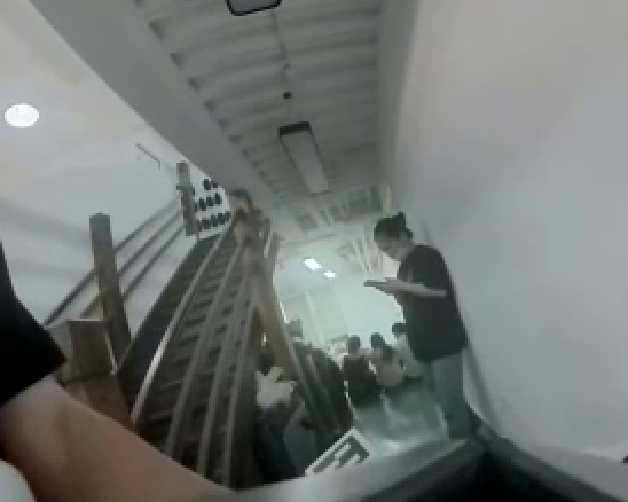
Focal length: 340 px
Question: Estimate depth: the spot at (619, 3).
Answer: 0.286 meters

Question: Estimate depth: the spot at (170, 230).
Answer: 5.187 meters

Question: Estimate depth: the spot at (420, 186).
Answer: 1.946 meters

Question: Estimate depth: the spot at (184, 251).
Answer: 5.418 meters

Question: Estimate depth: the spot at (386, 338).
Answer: 4.881 meters

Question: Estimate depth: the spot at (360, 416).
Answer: 4.570 meters

